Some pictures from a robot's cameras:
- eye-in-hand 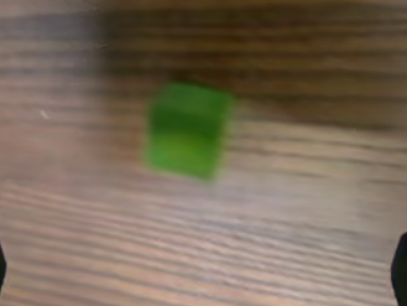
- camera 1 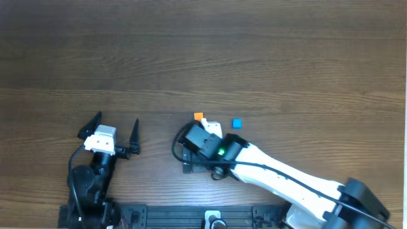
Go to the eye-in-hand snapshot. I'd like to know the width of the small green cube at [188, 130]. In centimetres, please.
about 2.8 cm
